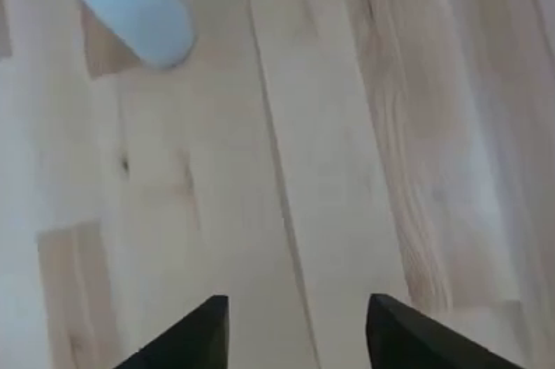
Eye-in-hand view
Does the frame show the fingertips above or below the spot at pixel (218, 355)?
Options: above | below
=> above
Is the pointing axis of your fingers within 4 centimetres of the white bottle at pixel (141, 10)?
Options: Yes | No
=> No
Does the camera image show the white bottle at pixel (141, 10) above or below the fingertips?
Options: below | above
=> above
